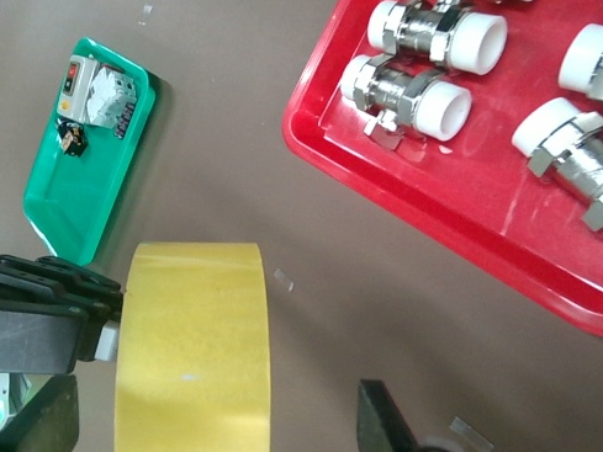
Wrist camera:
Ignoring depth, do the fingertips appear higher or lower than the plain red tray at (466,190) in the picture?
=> The fingertips are lower in the picture.
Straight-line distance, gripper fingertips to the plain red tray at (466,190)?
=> The plain red tray at (466,190) lies roughly 28.1 cm from the fingertips.
